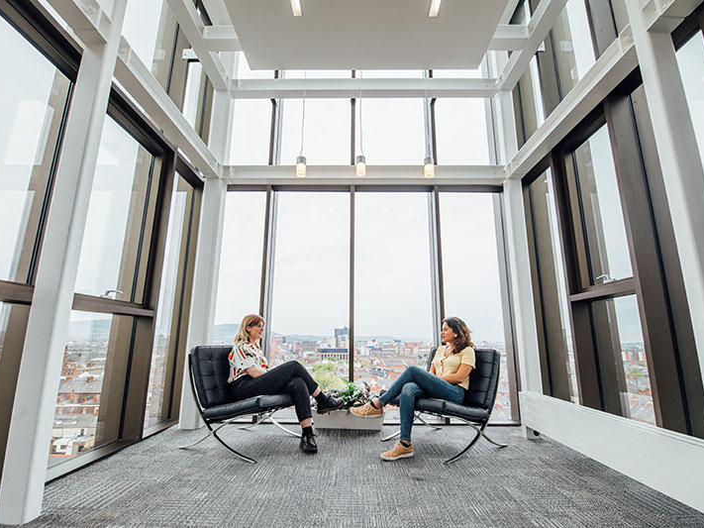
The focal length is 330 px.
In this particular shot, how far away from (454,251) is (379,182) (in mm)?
1292

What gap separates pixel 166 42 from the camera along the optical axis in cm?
343

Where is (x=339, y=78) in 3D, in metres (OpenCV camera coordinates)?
(-0.16, -2.38, 4.30)

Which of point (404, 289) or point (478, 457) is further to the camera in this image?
point (404, 289)

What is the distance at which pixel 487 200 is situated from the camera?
438 centimetres

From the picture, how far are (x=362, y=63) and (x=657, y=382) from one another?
145 inches

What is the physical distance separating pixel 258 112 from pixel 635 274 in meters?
4.59

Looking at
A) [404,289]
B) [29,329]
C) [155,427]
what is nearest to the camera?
[29,329]

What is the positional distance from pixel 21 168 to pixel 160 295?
172 cm

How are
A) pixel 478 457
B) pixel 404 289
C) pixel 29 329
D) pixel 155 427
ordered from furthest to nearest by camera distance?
1. pixel 404 289
2. pixel 155 427
3. pixel 478 457
4. pixel 29 329

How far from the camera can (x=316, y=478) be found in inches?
90.5

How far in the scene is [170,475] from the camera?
2.35 metres

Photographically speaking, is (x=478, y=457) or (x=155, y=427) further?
(x=155, y=427)

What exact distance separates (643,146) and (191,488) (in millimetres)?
3906

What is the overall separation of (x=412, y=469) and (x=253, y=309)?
98.8 inches

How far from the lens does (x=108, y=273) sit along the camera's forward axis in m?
2.78

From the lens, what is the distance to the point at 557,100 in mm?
3379

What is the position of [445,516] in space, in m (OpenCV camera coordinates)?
(0.51, 1.37, 1.81)

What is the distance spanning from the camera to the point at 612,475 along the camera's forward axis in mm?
2359

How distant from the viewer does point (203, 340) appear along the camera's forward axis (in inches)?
149

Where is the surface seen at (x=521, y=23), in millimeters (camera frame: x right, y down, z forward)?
(2093, -2973, 4117)

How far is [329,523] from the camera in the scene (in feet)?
5.72
